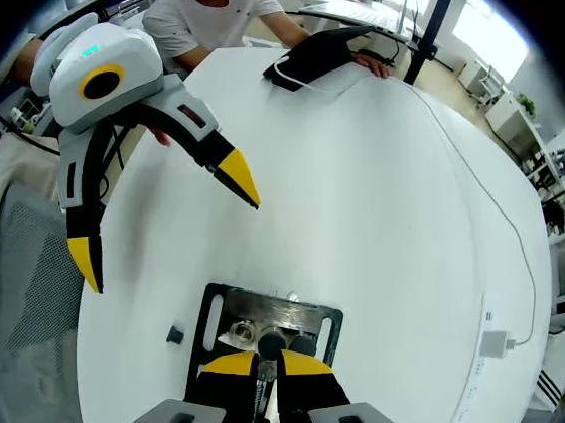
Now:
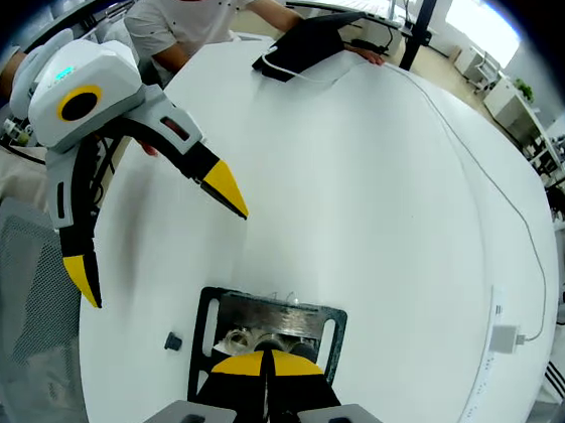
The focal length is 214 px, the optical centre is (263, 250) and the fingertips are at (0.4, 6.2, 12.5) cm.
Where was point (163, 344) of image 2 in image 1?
[164, 337]
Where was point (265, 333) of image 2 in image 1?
[267, 327]
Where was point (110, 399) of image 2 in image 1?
[105, 392]
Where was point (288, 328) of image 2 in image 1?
[289, 322]
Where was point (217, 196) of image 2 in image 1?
[230, 185]
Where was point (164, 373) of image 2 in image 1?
[163, 367]
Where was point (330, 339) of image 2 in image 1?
[327, 336]
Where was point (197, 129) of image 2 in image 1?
[214, 118]
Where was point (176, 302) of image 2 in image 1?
[179, 296]
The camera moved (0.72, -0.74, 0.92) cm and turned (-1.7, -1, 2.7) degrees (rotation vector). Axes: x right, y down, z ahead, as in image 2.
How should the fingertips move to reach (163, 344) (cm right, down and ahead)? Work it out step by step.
Same point in image 1: (164, 337)
Lens distortion: too large to triangulate
Depth: about 18.6 cm
Right of the camera: about -10.2 cm
Down from the camera: about 9.6 cm
From the fingertips = (right, down, depth) - fingertips = (-10.2, 9.6, 18.6) - (0.4, 6.2, 12.5) = (-10.6, 3.4, 6.1) cm
Between the fingers? no
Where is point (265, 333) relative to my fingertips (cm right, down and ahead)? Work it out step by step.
Same point in image 1: (267, 327)
Lens distortion: too large to triangulate
Depth: about 14.2 cm
Right of the camera: about 0.2 cm
Down from the camera: about 5.9 cm
From the fingertips = (right, down, depth) - fingertips = (0.2, 5.9, 14.2) - (0.4, 6.2, 12.5) = (-0.2, -0.3, 1.7) cm
Between the fingers? no
